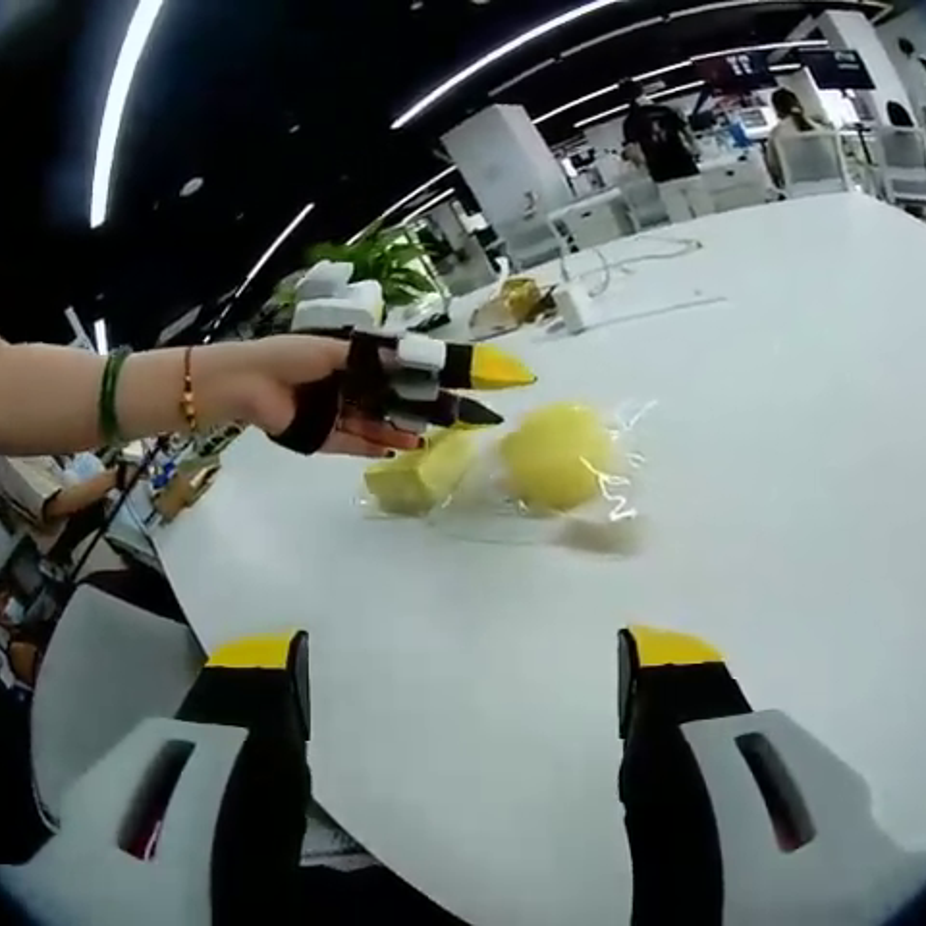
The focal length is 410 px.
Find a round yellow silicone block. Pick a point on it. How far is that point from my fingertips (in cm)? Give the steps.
Where the fingertips would meet: pixel (495, 623), depth ≈ 12.8 cm
Round yellow silicone block: pixel (560, 452), depth ≈ 25.6 cm
Forward = object depth - fingertip depth = 25.6 - 12.8 = 12.8 cm
Right of the fingertips ≈ 5.2 cm
Down from the fingertips ≈ -5.8 cm
Total distance = sqrt(forward^2 + right^2 + down^2) = sqrt(12.8^2 + 5.2^2 + (-5.8)^2) = 15.0 cm
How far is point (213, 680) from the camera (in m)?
0.074
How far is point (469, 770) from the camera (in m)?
0.152
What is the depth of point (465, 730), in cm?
17.3
